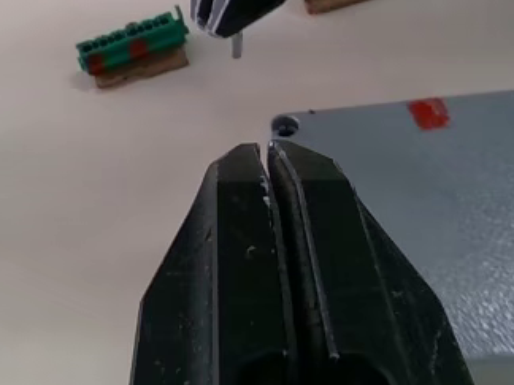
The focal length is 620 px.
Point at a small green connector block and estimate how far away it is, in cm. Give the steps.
Position in the image: (145, 49)
Endpoints: (83, 69), (188, 33)
Size in the image = √((188 - 83)² + (69 - 33)²) = 111 px
Real size ≈ 4.9 cm
Depth = focal length · real size / size in the image = 620 · 4.9 / 111 = 27.4 cm
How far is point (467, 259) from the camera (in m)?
0.147
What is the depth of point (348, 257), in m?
0.067
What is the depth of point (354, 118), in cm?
17.6
